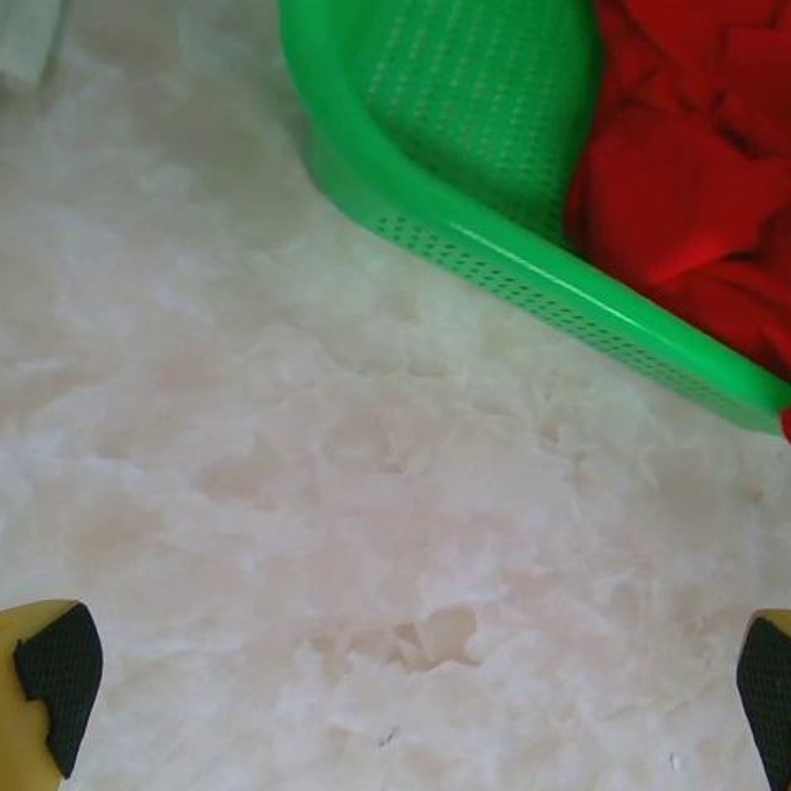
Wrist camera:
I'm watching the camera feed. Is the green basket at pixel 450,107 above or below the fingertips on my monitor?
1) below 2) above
2
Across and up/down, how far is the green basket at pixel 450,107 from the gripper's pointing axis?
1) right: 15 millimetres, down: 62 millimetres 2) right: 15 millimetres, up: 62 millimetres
2
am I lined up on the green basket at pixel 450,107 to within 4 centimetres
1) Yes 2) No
2
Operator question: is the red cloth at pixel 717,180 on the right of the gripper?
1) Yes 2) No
1
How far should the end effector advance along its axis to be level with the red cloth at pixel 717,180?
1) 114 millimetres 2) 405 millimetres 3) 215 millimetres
3
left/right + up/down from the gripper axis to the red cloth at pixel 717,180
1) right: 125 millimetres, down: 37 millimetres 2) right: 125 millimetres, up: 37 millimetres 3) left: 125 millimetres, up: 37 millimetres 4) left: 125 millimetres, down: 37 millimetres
2
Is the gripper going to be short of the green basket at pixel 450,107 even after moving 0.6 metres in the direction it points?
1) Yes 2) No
2
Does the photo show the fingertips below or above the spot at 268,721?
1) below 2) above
2
